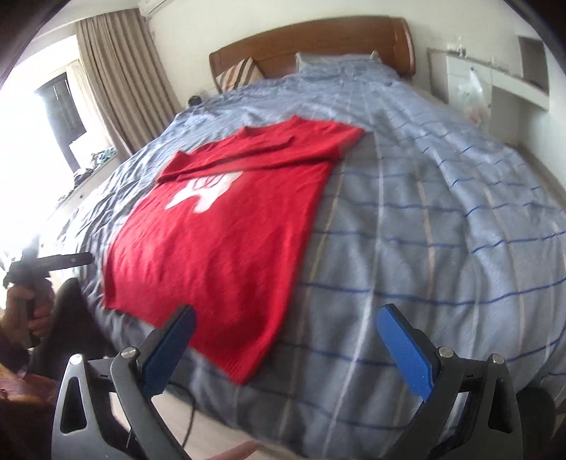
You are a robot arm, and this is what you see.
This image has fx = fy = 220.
Distance from pixel <110, 199> to pixel <271, 388> in millimeters? 686 mm
Guess how far pixel <217, 191> is from the lens. Report lengths in millimeters. 280 mm
How far back from the lens is pixel <117, 269> in millimeters? 245 mm
Compare the depth of pixel <271, 388> and pixel <185, 174>; which is closer to the camera? Pixel <271, 388>
